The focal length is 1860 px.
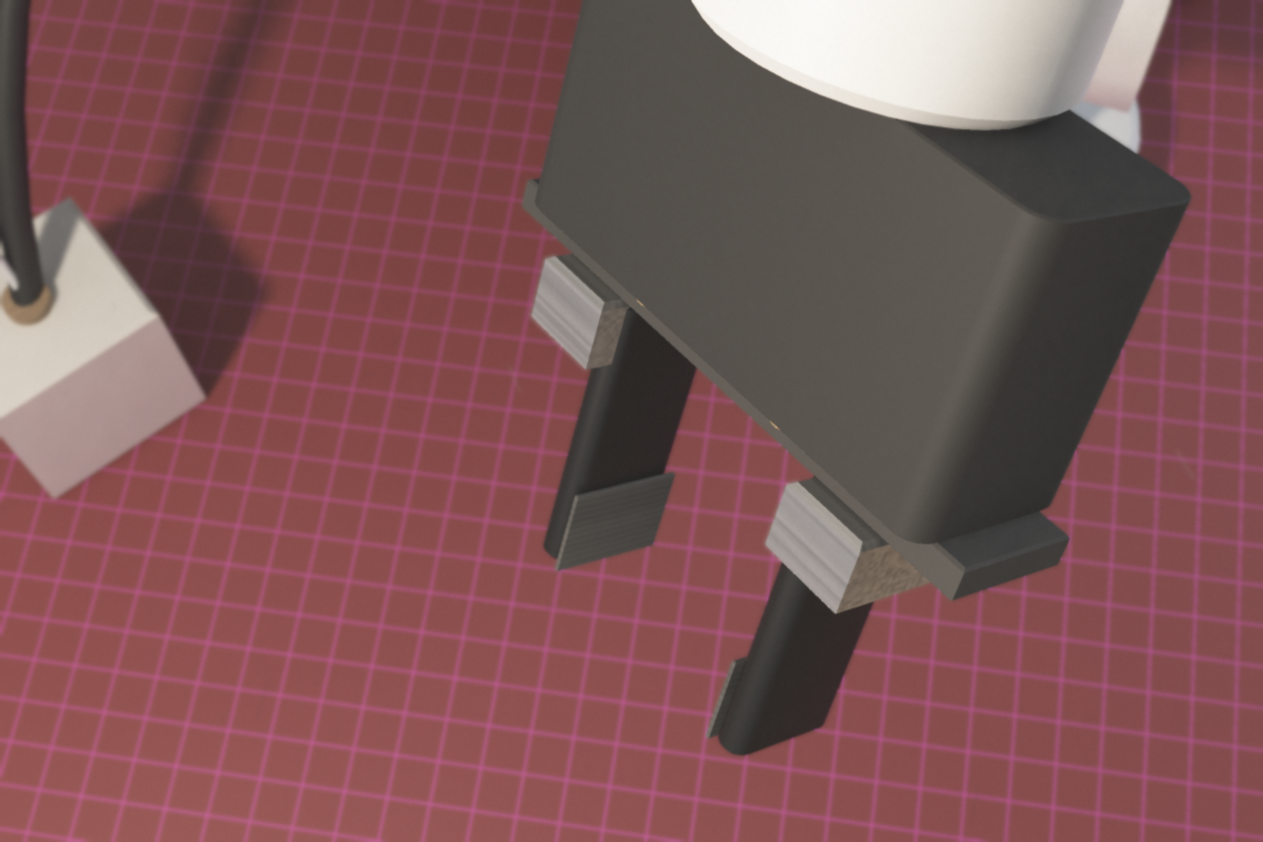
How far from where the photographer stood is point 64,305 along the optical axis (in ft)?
2.119

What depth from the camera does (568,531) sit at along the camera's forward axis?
0.326 m

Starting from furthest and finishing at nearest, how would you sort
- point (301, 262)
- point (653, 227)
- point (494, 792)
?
point (301, 262)
point (494, 792)
point (653, 227)

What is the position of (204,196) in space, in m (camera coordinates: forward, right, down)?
(0.747, -0.171, -0.090)

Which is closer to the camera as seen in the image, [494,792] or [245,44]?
[494,792]

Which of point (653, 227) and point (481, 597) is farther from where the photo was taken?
point (481, 597)

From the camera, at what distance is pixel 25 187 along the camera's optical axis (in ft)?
2.037

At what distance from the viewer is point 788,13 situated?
0.773 feet

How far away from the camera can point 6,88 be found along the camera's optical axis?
600 mm

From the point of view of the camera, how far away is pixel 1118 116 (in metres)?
0.709

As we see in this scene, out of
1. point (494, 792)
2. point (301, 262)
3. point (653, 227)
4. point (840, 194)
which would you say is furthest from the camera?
point (301, 262)

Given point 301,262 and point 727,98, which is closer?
point 727,98

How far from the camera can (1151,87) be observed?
0.755 m

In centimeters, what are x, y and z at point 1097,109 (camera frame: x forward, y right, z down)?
(71.0, 17.8, -11.9)

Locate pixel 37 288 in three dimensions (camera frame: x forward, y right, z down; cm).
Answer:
(63.9, -20.4, -4.6)

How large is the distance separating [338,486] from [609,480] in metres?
0.383

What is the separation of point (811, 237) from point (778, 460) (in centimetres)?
43.8

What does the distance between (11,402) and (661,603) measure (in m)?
0.236

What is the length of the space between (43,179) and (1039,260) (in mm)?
602

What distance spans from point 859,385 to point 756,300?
0.90 inches

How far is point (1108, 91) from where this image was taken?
58.8 cm

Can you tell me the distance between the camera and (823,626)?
292 millimetres

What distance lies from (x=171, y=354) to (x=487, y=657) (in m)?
0.157
